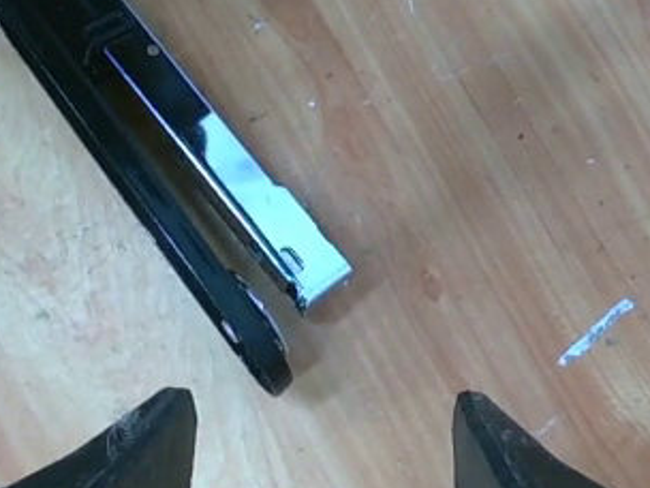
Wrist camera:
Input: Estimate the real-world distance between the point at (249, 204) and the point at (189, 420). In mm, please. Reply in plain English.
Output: ~93 millimeters
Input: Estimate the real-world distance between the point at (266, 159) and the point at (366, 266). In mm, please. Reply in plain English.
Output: ~44 millimeters
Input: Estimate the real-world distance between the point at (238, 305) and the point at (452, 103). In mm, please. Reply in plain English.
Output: ~85 millimeters
